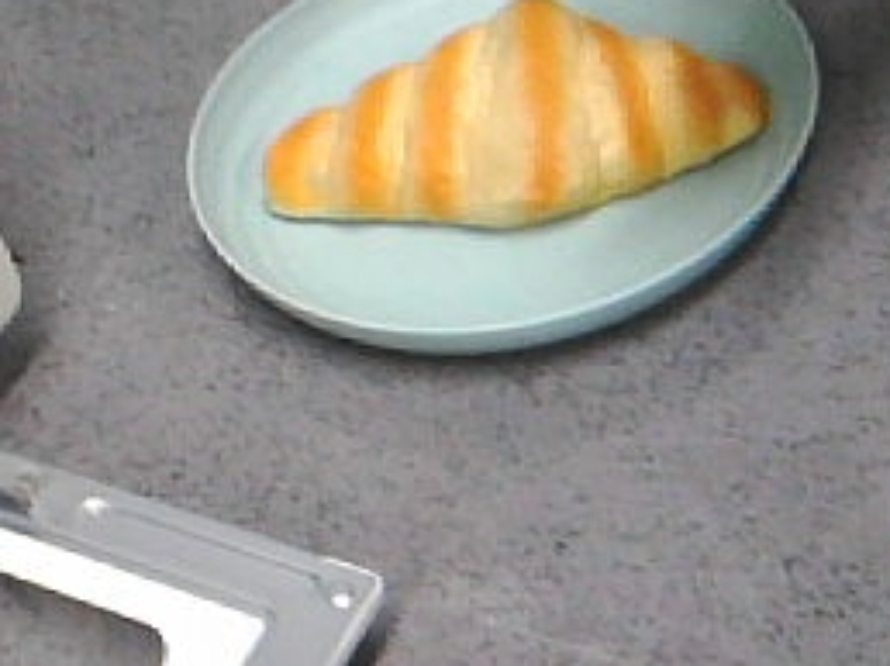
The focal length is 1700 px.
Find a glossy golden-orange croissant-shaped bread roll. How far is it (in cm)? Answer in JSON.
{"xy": [522, 115], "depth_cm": 50.6}
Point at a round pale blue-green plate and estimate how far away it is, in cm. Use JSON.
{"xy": [322, 243], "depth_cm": 54.2}
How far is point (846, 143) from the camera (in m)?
0.533
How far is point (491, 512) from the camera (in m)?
0.466
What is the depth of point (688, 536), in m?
0.449
